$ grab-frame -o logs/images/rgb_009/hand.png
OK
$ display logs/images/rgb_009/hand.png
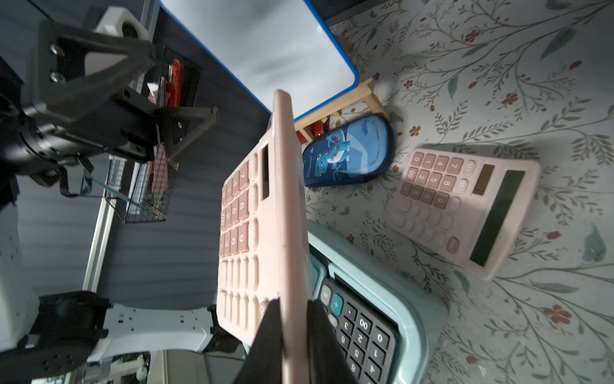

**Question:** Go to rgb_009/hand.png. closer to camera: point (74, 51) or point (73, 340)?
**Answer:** point (74, 51)

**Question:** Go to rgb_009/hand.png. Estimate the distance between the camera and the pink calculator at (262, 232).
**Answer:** roughly 5.5 in

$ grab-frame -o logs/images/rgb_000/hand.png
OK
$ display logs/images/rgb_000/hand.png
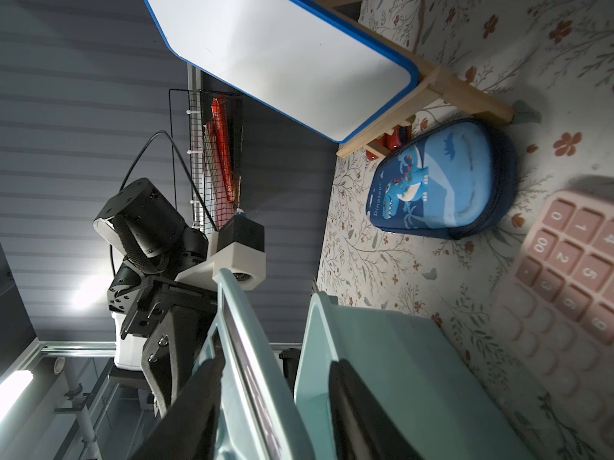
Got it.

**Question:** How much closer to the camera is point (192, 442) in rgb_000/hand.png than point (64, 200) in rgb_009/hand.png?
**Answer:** 18.2 in

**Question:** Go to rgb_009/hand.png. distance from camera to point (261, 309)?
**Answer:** roughly 4.9 in

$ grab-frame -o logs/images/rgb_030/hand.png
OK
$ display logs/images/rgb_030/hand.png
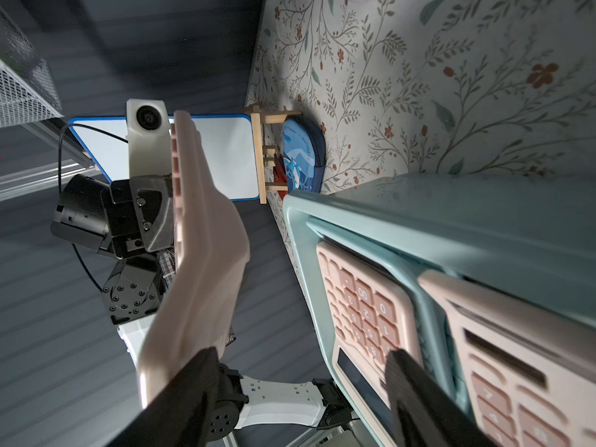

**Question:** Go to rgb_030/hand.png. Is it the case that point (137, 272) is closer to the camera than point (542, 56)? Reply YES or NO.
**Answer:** NO

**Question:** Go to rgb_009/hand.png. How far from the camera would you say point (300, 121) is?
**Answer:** roughly 17.0 in

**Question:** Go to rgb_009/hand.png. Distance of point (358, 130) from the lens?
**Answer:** roughly 15.0 in

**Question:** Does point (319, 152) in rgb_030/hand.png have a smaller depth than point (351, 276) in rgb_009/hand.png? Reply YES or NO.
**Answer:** NO

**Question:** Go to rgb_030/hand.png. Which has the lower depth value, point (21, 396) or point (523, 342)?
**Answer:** point (523, 342)

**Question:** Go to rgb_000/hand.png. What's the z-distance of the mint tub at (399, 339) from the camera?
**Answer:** roughly 11.2 in

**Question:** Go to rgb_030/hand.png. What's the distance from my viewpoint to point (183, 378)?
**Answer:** roughly 3.0 in

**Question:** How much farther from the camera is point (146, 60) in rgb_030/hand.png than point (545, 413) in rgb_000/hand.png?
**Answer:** 10.8 in

